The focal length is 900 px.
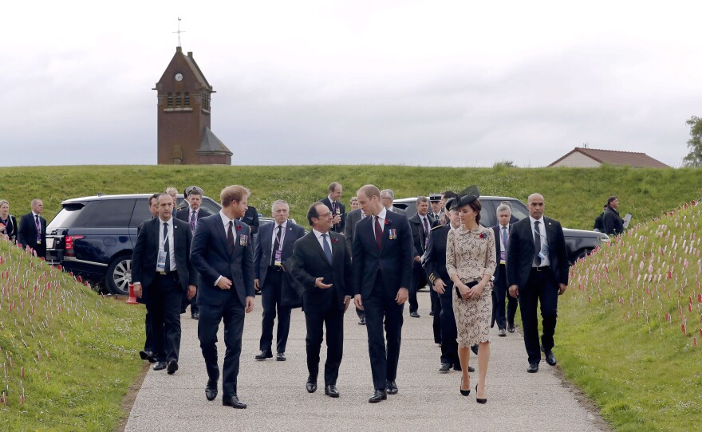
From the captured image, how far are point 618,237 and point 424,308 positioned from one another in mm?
3732

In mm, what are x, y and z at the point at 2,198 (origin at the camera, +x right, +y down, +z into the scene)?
(-14588, -752, 37500)

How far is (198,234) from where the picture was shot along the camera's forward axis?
8.08m

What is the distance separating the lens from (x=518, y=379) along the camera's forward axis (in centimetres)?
908

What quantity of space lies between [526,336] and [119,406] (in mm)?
4318

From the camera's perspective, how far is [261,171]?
4344 cm

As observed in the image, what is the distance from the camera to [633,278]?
13.2 m

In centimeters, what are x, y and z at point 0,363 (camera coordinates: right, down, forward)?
(-333, 141, 851)

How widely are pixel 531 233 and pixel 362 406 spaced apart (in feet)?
10.5

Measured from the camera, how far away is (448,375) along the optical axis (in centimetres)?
934

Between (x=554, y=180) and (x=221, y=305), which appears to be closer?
(x=221, y=305)

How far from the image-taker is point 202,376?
9297 millimetres

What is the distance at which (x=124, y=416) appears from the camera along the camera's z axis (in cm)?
746

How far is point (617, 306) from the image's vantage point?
40.8 ft

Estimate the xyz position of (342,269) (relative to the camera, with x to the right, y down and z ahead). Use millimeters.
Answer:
(-78, 495, 8352)

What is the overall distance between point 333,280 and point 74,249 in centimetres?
996

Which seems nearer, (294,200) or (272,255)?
(272,255)

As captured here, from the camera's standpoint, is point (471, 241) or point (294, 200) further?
point (294, 200)

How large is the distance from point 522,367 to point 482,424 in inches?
110

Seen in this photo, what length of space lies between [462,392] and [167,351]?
10.8ft

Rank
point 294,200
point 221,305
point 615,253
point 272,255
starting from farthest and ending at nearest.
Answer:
1. point 294,200
2. point 615,253
3. point 272,255
4. point 221,305

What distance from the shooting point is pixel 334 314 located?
27.2ft

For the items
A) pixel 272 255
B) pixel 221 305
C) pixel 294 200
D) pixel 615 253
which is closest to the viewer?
pixel 221 305
